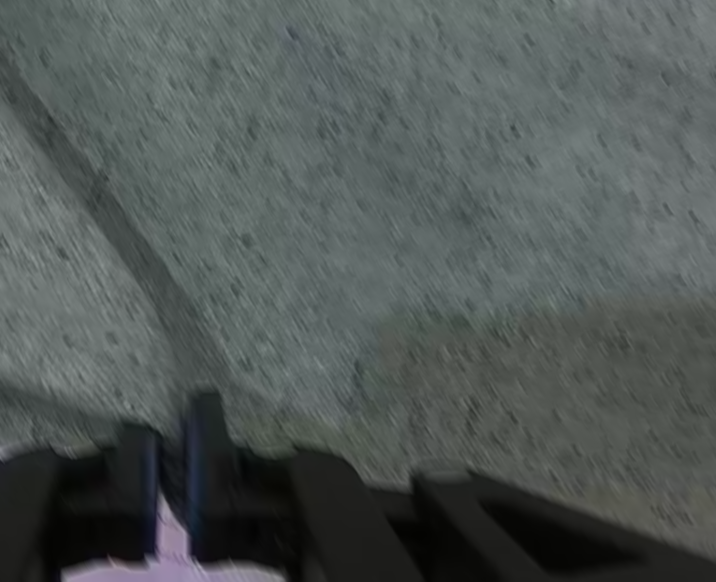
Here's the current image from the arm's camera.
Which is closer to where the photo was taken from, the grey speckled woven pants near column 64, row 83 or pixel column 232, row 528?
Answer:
pixel column 232, row 528
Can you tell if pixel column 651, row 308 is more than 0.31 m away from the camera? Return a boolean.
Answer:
False
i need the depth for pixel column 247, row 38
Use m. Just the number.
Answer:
0.187
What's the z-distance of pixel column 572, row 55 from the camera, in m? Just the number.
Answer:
0.203
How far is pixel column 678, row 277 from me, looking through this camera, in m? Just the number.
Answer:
0.197
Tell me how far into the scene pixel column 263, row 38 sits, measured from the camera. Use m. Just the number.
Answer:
0.187
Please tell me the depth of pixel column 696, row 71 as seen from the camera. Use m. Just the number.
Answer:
0.210
